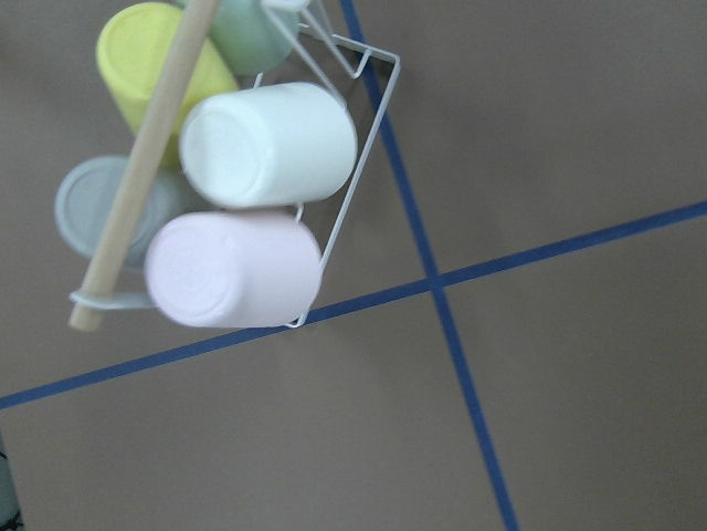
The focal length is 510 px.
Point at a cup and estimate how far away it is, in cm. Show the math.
Pixel: (222, 270)
Opposite edges: (145, 269), (320, 269)
Span in the image = 320 - 145 = 175 px
True span ~ 8.2 cm
Depth = focal length * true span / span in the image = 510 * 8.2 / 175 = 23.9 cm
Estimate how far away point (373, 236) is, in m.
0.385
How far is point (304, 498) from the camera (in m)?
0.391
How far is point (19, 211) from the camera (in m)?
0.433
